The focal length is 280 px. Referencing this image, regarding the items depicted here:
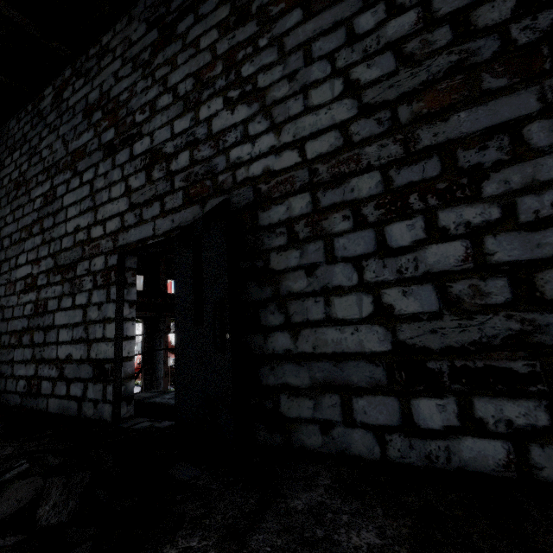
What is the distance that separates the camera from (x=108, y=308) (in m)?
3.76

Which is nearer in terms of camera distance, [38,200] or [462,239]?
[462,239]

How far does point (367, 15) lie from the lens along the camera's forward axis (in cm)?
249

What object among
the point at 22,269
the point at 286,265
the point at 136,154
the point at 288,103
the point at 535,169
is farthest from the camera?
the point at 22,269

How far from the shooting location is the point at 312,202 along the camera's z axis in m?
2.51

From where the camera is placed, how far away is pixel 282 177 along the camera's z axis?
2693 mm

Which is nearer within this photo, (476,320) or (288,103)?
(476,320)

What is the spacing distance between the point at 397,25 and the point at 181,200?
269 cm

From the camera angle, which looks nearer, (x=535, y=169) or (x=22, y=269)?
(x=535, y=169)

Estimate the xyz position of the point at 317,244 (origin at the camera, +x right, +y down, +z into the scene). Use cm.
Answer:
(36, -28, 243)

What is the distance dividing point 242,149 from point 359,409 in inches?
107

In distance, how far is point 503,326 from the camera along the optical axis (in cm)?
176

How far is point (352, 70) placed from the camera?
8.15 ft

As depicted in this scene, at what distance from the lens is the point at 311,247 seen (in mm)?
2455

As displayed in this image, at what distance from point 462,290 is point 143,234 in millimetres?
3513

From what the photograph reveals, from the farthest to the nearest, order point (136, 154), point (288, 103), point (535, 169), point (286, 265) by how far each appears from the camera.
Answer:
1. point (136, 154)
2. point (288, 103)
3. point (286, 265)
4. point (535, 169)

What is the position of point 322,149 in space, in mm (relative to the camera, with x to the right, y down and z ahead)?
(422, -1156, 2525)

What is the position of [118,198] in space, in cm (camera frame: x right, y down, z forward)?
(-227, -113, 398)

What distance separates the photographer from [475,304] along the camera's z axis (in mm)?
1841

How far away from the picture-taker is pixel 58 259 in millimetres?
4586

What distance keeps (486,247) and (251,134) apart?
2393 mm

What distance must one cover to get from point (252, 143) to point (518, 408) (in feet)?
10.1

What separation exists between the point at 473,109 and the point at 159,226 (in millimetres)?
3298
